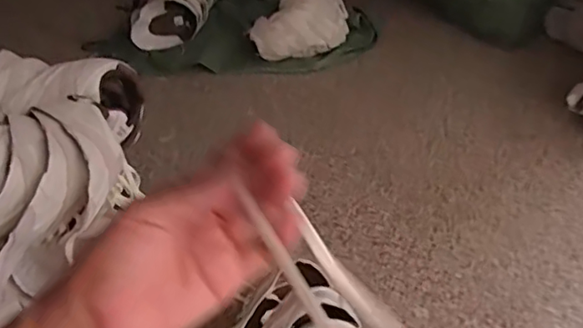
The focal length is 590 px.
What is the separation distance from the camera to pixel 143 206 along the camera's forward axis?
31.0 cm

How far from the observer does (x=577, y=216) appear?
1175 millimetres

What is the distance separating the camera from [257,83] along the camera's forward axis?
153.8 cm

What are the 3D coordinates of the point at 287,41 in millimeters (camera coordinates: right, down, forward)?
(-11, -332, 1588)

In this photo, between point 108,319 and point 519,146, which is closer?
point 108,319

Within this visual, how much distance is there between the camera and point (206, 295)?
32.3 cm

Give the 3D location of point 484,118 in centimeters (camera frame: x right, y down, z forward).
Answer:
(45.7, -10.7, 142.5)

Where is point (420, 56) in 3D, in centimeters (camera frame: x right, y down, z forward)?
(35.1, -29.4, 162.5)

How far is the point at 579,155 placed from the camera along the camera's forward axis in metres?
1.318

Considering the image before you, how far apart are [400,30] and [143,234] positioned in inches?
60.18

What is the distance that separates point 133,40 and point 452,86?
872mm

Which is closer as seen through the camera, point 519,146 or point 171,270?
point 171,270

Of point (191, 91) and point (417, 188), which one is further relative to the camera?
point (191, 91)

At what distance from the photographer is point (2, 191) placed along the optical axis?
589mm

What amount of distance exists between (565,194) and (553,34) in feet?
2.256

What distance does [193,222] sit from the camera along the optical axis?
31.8cm

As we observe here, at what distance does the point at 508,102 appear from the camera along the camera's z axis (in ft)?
4.837

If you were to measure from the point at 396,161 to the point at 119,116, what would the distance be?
27.86 inches

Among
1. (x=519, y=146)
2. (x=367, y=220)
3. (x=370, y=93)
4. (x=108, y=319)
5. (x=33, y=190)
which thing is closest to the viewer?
(x=108, y=319)

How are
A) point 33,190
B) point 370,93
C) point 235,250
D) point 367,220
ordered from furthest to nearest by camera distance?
point 370,93 > point 367,220 > point 33,190 > point 235,250

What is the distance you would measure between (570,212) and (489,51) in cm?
63.2

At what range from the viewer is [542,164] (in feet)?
4.280
